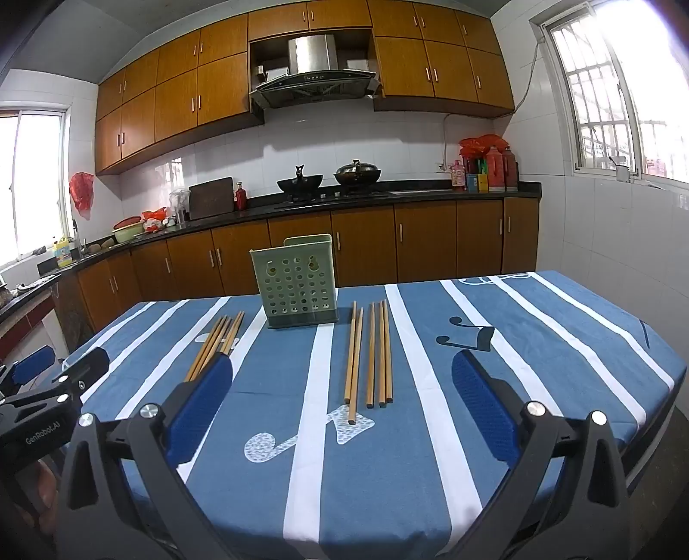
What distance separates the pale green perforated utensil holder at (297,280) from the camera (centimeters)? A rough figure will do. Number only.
43
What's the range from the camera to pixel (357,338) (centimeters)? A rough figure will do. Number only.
39
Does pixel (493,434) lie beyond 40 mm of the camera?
yes
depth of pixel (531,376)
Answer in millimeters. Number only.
257
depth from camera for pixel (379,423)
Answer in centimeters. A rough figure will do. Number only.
24
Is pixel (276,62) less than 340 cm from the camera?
yes
